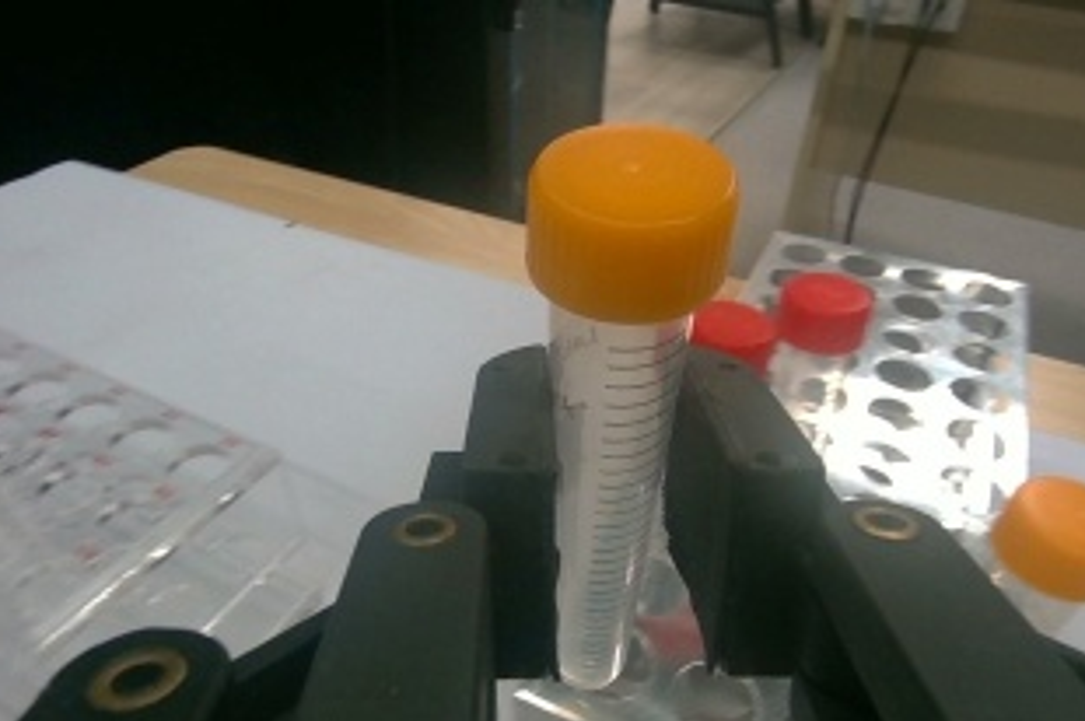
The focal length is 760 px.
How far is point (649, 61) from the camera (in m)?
3.127
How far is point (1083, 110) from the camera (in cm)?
118.8
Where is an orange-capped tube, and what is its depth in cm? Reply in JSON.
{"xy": [631, 197], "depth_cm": 6.6}
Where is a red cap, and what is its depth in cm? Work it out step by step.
Location: (827, 302)
Edge pixels: (778, 313), (869, 313)
Size in pixels = 869 − 778 = 91 px
Real size ≈ 2.0 cm
Depth = focal length × real size / size in pixels = 760 × 2.0 / 91 = 16.7 cm
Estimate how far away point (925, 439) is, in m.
0.229
